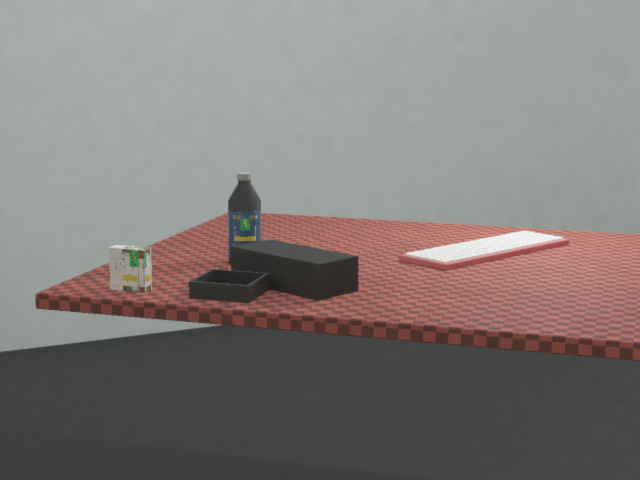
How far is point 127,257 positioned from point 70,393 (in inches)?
76.29

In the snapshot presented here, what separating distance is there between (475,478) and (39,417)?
4.661 ft

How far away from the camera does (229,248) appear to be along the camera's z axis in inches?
93.54

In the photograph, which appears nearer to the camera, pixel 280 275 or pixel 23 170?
pixel 280 275

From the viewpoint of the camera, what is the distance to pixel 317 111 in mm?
4880

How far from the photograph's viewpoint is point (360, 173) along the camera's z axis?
16.504 ft

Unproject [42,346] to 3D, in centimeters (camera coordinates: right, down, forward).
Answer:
(-108.8, 41.7, 448.7)

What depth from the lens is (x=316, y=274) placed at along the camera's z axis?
6.775 ft

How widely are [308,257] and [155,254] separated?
1.610 ft

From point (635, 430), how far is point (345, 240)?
146.7cm

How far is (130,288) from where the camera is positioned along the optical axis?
2.126 metres

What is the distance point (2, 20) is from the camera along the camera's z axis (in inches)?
165.71

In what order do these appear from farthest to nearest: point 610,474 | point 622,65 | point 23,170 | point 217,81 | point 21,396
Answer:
point 622,65, point 217,81, point 23,170, point 21,396, point 610,474

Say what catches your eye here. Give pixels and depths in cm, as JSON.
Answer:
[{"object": "bottle", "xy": [243, 214], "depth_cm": 234.4}]

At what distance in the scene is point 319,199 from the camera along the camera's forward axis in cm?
495.6

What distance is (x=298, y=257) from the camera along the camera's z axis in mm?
2114

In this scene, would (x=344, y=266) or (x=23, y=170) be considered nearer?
(x=344, y=266)

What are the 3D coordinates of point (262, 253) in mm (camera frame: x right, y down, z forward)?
(-108, 25, 2155)
